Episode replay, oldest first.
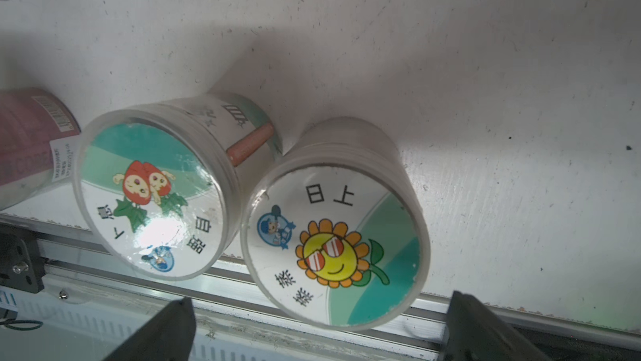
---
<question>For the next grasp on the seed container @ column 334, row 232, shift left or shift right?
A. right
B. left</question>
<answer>A</answer>
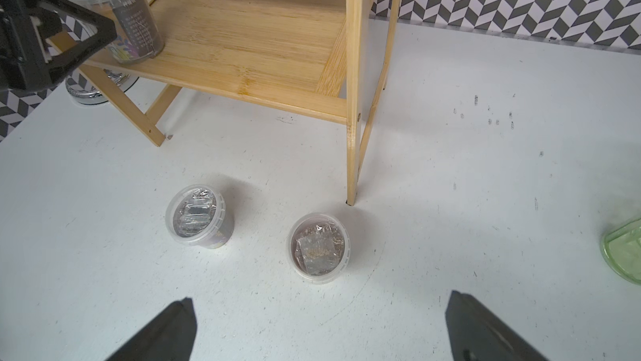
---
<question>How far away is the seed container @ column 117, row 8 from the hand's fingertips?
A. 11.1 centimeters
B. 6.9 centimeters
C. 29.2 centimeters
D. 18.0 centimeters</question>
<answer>C</answer>
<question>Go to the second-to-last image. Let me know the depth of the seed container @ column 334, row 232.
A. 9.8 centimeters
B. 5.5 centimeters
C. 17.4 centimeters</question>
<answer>A</answer>
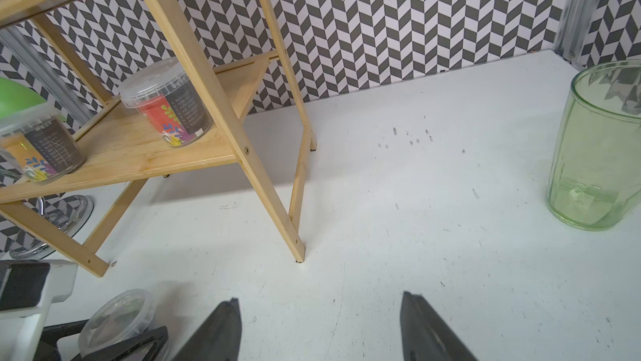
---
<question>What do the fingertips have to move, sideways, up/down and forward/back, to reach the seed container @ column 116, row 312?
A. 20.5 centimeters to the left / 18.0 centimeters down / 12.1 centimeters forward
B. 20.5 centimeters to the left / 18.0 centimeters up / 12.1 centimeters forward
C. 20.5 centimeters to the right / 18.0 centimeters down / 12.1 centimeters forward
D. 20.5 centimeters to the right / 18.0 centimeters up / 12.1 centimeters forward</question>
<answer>A</answer>
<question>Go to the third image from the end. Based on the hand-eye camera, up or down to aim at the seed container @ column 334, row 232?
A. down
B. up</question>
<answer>B</answer>
